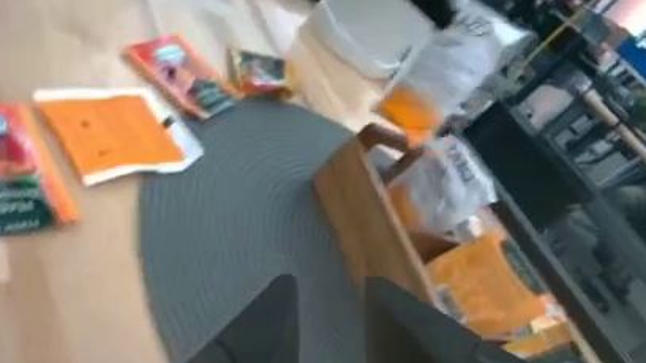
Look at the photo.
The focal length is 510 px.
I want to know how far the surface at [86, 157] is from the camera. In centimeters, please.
25.9 centimetres
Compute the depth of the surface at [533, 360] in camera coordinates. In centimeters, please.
30.4 centimetres
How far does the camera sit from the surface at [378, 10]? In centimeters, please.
59.5 centimetres
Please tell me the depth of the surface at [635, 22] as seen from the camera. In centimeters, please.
325.1 centimetres
